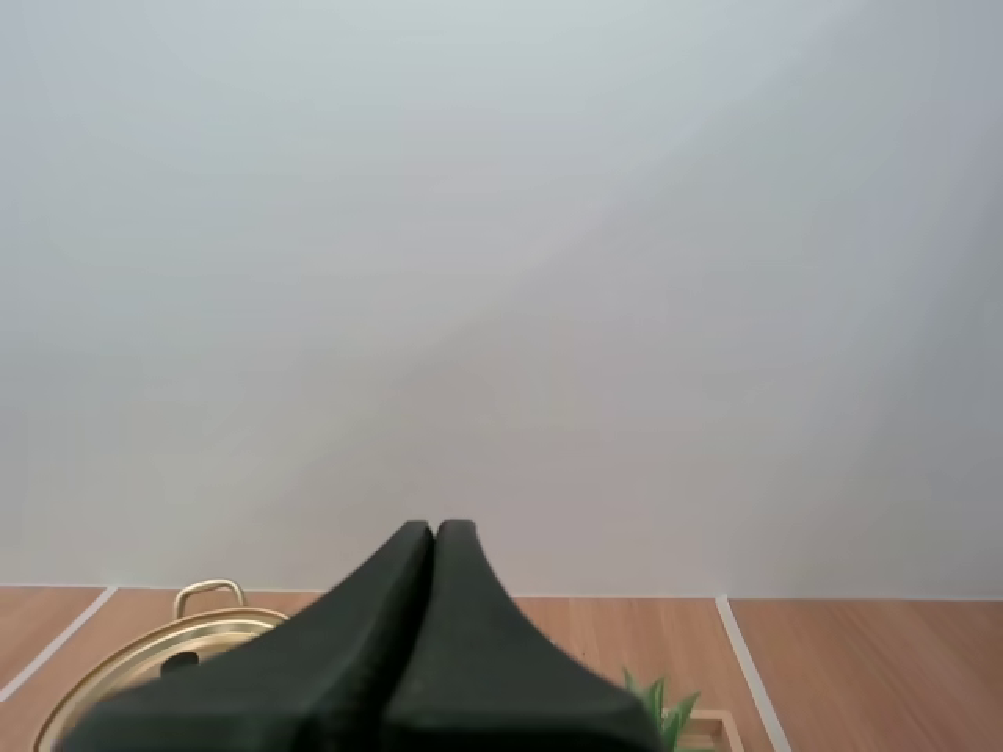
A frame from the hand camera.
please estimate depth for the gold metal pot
About 45.0cm.

